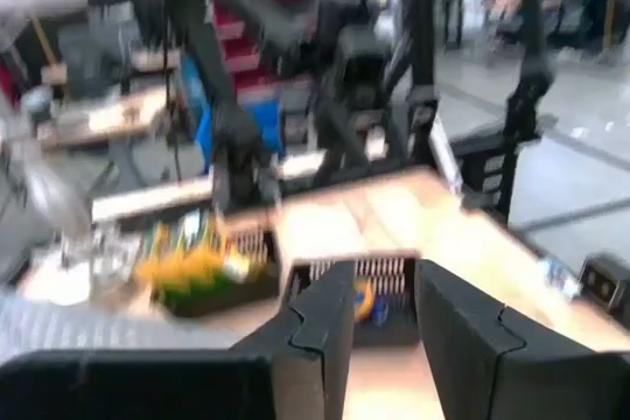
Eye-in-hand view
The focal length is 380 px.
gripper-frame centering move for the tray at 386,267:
Right: 0.030 m, down: 0.162 m.
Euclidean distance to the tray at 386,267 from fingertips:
0.352 m.
